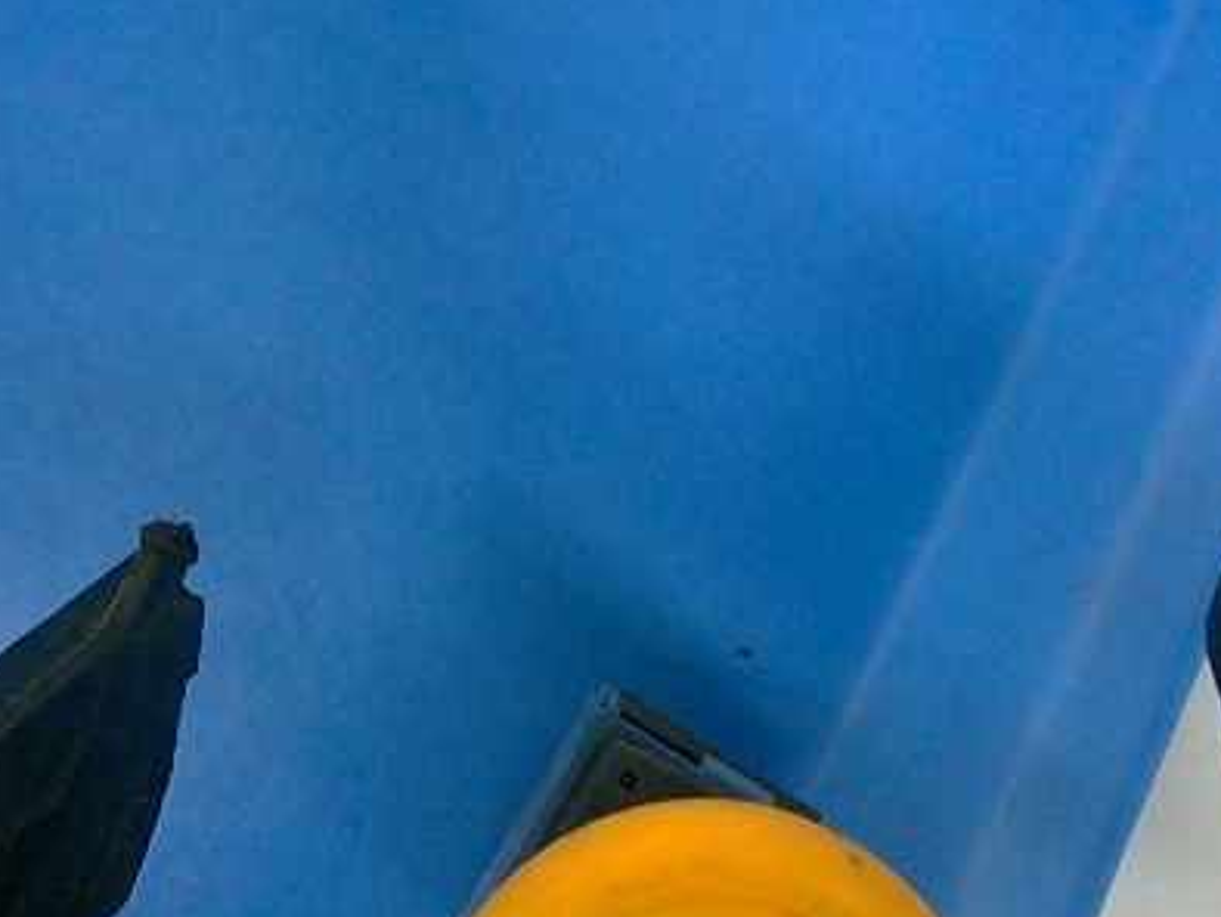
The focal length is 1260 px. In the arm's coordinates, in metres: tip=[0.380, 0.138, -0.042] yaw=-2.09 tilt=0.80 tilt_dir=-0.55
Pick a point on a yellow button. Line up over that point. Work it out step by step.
Yellow button: at (698, 915)
Where the gripper would land: (650, 629)
Offset right in the image ~ -0.003 m
Offset up in the image ~ -0.019 m
Image right, in the arm's axes = (cos(yaw), sin(yaw)) = (cos(-2.09), sin(-2.09)) = (-0.496, -0.868)
Image up, in the arm's axes = (-sin(yaw), cos(yaw)) = (0.868, -0.496)
Move = offset right * image right + offset up * image up = -0.003 * (-0.496, -0.868) + (-0.019) * (0.868, -0.496) = (-0.015, 0.012) m
Goal = tip + move = (0.380, 0.138) + (-0.015, 0.012) = (0.365, 0.150) m
Length of the move = sqrt((-0.015)**2 + 0.012**2) = 0.019 m
Lined up already (within 0.02 m)? 0.019 < 0.02, so yes
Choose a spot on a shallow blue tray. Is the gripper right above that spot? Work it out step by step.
Shallow blue tray: at (1194, 311)
Where the gripper would land: (650, 629)
Offset right in the image ~ 0.062 m
Offset up in the image ~ 0.037 m
Image right, in the arm's axes = (cos(yaw), sin(yaw)) = (cos(-2.09), sin(-2.09)) = (-0.496, -0.868)
Image up, in the arm's axes = (-sin(yaw), cos(yaw)) = (0.868, -0.496)
Move = offset right * image right + offset up * image up = 0.062 * (-0.496, -0.868) + 0.037 * (0.868, -0.496) = (0.001, -0.072) m
Goal = tip + move = (0.380, 0.138) + (0.001, -0.072) = (0.381, 0.066) m
Length of the move = sqrt(0.001**2 + (-0.072)**2) = 0.072 m
Lined up (within 0.02 m)? 0.072 >= 0.02, so no
